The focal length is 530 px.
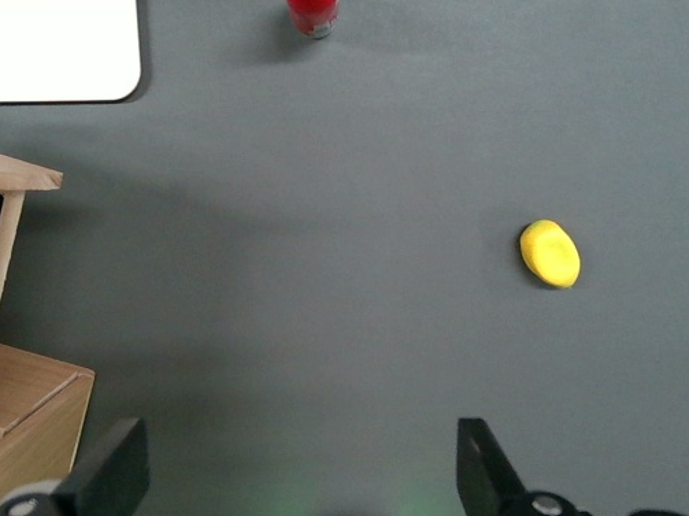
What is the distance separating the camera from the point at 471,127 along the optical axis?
2.013 ft

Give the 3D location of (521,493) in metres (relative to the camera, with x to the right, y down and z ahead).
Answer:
(0.035, 0.046, 0.105)

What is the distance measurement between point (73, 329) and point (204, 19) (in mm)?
400

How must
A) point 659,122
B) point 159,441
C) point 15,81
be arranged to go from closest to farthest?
point 15,81 → point 659,122 → point 159,441

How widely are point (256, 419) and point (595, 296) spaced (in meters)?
0.448

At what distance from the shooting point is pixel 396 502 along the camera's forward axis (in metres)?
0.698

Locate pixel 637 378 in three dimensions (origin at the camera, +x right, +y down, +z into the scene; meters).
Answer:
(0.373, 0.153, 0.681)

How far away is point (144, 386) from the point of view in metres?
0.653

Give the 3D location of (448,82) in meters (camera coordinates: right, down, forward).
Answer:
(0.119, -0.201, 0.603)

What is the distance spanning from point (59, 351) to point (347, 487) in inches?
15.87

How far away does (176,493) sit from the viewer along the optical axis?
26.85 inches

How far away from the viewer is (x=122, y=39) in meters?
0.576

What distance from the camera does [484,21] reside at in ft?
1.943

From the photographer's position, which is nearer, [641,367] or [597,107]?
[597,107]

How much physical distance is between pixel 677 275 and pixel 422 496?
1.395 ft

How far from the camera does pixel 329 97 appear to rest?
600 millimetres

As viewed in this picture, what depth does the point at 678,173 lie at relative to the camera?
634mm

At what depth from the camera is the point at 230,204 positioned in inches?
24.28

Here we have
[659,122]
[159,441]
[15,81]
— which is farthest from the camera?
[159,441]

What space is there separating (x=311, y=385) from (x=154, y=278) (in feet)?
0.766

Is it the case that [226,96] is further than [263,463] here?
No

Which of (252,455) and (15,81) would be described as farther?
(252,455)
